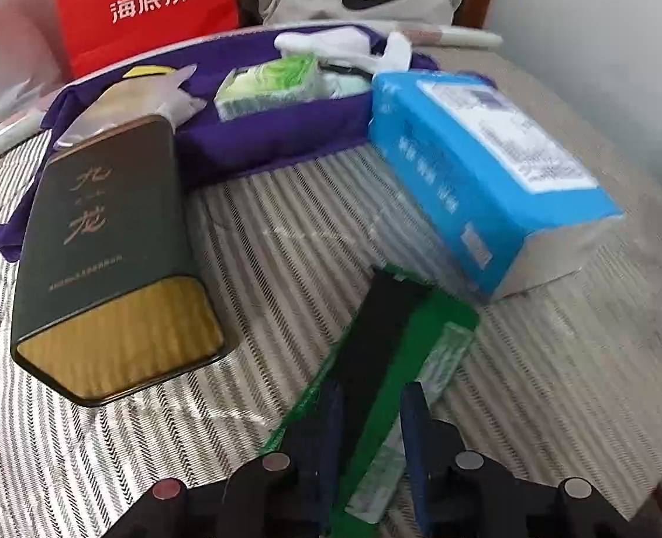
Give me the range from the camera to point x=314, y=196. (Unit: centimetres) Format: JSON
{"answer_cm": 21.6}
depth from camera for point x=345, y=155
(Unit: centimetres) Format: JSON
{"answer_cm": 24.6}
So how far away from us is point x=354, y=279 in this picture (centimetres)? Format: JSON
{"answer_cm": 17.9}
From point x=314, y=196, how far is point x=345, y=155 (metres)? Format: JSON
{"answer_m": 0.051}
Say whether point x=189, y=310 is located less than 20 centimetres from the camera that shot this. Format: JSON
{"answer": true}
